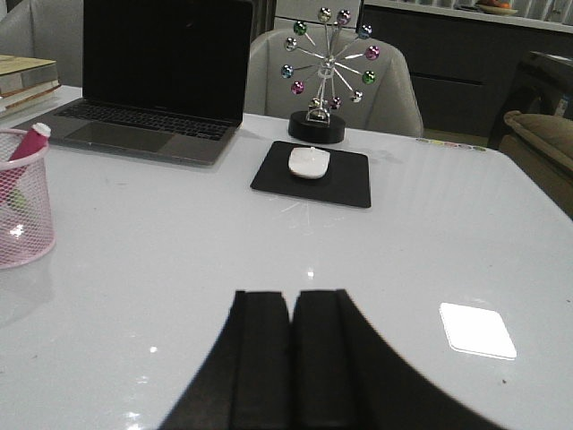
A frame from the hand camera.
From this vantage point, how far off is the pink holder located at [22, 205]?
14.8 inches.
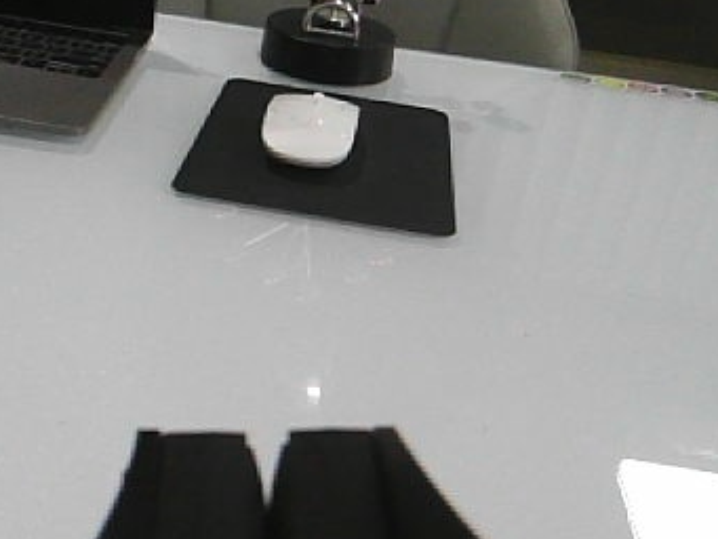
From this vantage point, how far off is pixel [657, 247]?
24.6 inches.
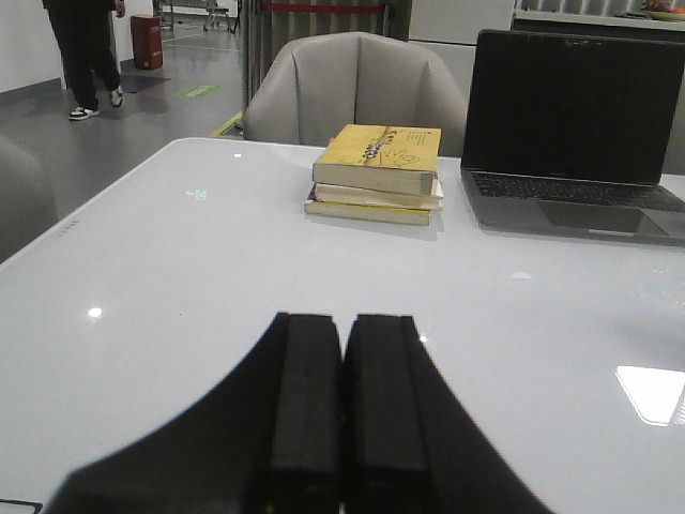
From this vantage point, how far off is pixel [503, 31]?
30.3 inches.
